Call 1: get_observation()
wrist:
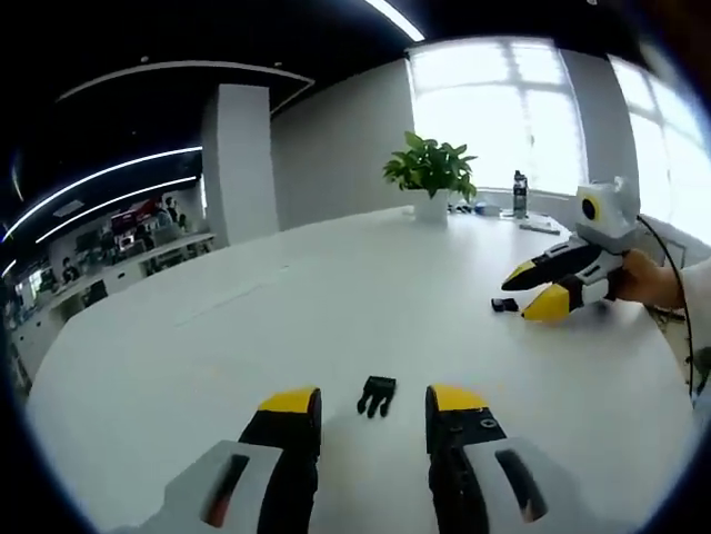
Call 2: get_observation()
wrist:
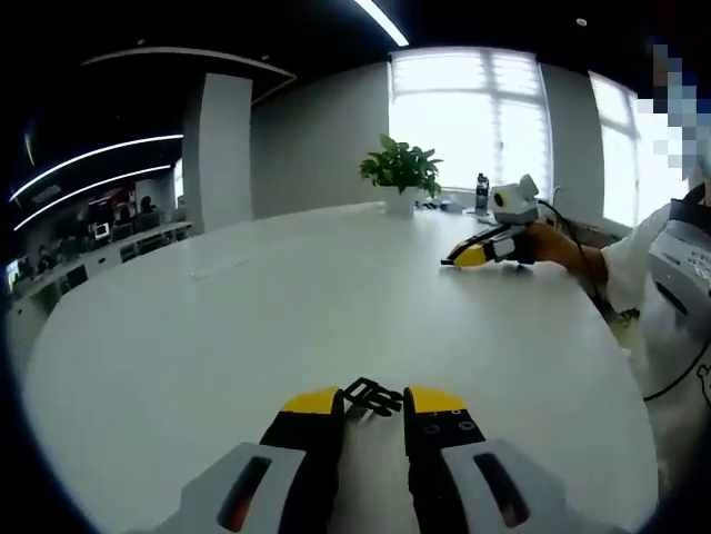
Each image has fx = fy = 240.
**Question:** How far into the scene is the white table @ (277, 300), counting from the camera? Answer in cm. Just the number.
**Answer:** 26.6

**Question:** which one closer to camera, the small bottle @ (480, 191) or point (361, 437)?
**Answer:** point (361, 437)

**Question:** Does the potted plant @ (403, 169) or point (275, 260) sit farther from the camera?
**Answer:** potted plant @ (403, 169)

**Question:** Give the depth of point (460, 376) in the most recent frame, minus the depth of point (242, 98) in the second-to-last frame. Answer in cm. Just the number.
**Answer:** -180.2

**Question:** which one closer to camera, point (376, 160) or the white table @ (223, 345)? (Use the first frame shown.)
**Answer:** white table @ (223, 345)

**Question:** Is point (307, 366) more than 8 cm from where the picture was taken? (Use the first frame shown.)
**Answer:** yes

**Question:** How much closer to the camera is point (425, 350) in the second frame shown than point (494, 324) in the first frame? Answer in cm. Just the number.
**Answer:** 2.8

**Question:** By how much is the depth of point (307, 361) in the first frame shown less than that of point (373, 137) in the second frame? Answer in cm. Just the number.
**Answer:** 212.8

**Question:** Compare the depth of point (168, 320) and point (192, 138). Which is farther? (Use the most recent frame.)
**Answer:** point (192, 138)

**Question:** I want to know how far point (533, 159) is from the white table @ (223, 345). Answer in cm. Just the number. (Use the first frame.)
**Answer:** 242.5

